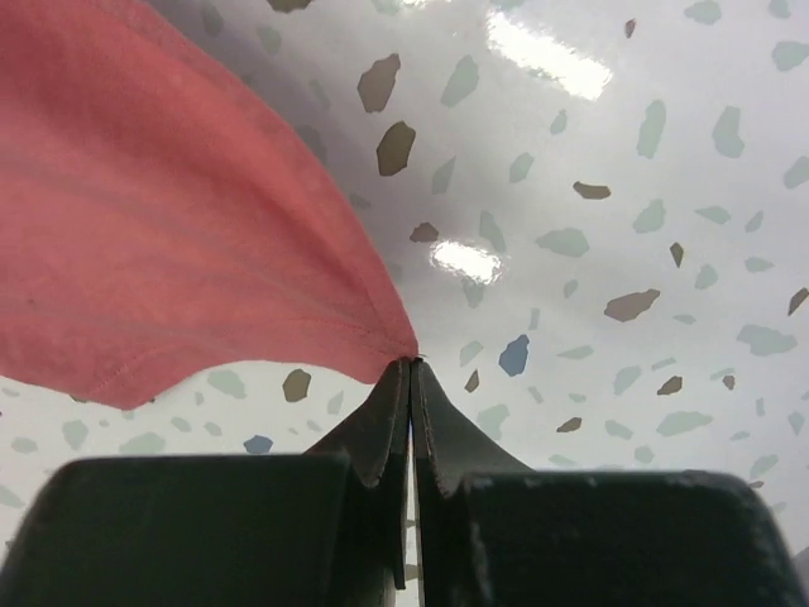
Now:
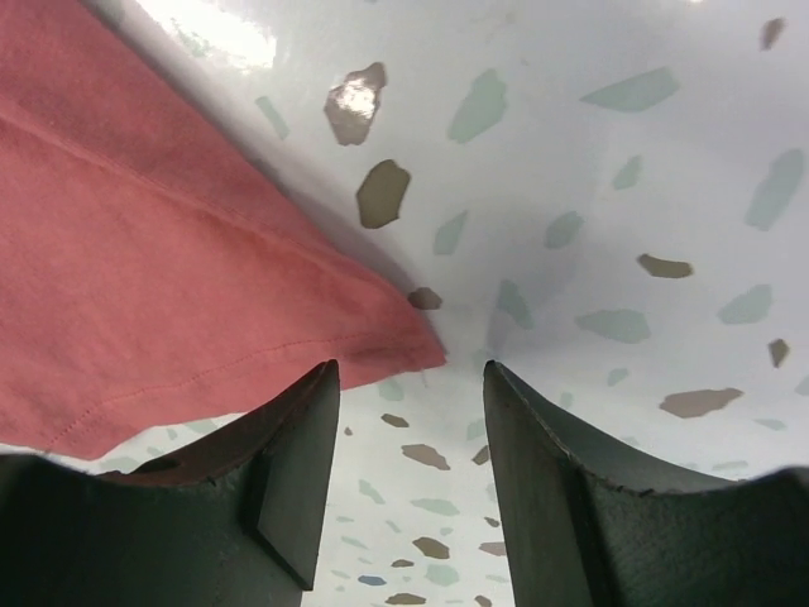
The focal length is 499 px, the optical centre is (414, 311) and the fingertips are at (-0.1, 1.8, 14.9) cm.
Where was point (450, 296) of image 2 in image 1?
[444, 228]
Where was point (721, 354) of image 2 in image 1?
[639, 260]
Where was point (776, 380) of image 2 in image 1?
[681, 278]
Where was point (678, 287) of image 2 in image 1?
[602, 206]
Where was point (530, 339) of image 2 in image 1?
[505, 261]
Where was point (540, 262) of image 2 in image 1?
[507, 194]
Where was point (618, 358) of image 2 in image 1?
[569, 271]
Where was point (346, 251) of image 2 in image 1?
[368, 195]
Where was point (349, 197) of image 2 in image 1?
[371, 152]
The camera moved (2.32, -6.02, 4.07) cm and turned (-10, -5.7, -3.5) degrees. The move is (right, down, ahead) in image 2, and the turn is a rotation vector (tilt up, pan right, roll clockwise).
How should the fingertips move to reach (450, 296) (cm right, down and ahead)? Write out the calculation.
Match in image 1: (444, 228)
Lens distortion: small
Corrected for the turn = (444, 228) rotated by (10, 5.7, 3.5) degrees = (505, 137)
Disparity in y = 137 - 296 = -159 px
Pixels from centre = 137 - 311 = -174 px
Depth = (focal length * move down - pixels from centre * move ahead) / disparity = (499 * (-6.02) - (-174) * 4.07) / (-159) = (-3003.98 - (-708.18)) / (-159) = -2295.8 / (-159) = 14.4 cm
Right of the camera = (x - centre x) * depth / focal length = (450 - 414) * 14.4 / 499 = 1.0 cm
Down from the camera = (y - centre y) * depth / focal length = (296 - 311) * 14.4 / 499 = -0.4 cm
From the fingertips = (right, down, depth) - fingertips = (1.0, -0.4, 14.4) - (-0.1, 1.8, 14.9) = (1.1, -2.2, -0.5) cm
Would closing now pinch that exact spot? no
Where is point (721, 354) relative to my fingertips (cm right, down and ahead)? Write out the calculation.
Match in image 1: (639, 260)
Lens distortion: small
Corrected for the turn = (639, 260) rotated by (10, 5.7, 3.5) degrees = (716, 181)
Disparity in y = 181 - 354 = -173 px
Pixels from centre = 181 - 311 = -130 px
Depth = (focal length * move down - pixels from centre * move ahead) / disparity = (499 * (-6.02) - (-130) * 4.07) / (-173) = (-3003.98 - (-529.1)) / (-173) = -2474.88 / (-173) = 14.3 cm
Right of the camera = (x - centre x) * depth / focal length = (721 - 414) * 14.3 / 499 = 8.8 cm
Down from the camera = (y - centre y) * depth / focal length = (354 - 311) * 14.3 / 499 = 1.2 cm
From the fingertips = (right, down, depth) - fingertips = (8.8, 1.2, 14.3) - (-0.1, 1.8, 14.9) = (8.9, -0.6, -0.6) cm
Would closing now pinch that exact spot? no
